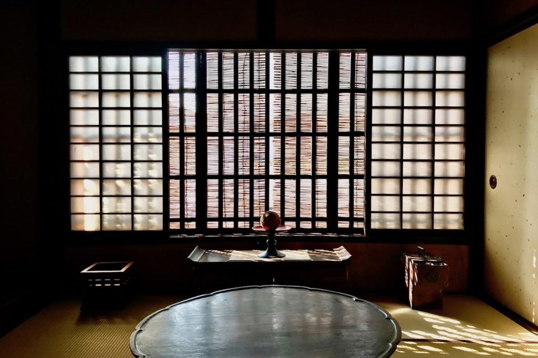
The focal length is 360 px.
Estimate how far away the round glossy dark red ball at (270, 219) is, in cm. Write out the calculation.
Edges: (270, 210), (270, 230)
Real size ≈ 21.1 cm
Size in pixels = 230 - 210 = 20 px
Distance = focal length × real size / size in pixels = 360 × 21.1 / 20 = 379.8 cm
